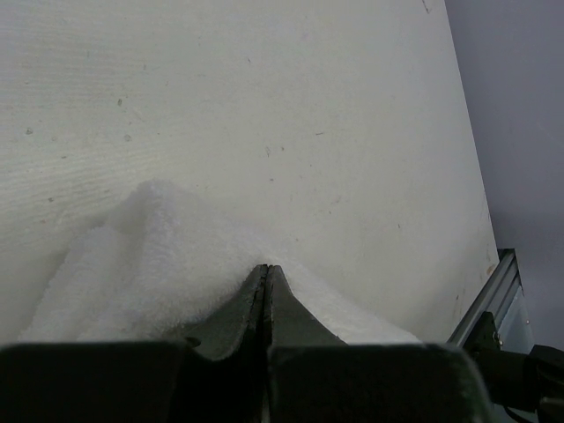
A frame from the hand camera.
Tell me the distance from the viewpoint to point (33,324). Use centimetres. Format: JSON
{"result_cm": 14.1}

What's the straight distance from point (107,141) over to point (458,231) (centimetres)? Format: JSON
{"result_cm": 45.2}

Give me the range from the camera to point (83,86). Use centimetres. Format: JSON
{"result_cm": 16.5}

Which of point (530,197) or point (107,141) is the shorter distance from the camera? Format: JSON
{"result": "point (107,141)"}

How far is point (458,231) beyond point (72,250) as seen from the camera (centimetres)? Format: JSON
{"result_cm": 32.1}

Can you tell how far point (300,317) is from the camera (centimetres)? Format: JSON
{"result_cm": 9.0}

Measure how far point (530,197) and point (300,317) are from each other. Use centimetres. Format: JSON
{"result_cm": 65.3}

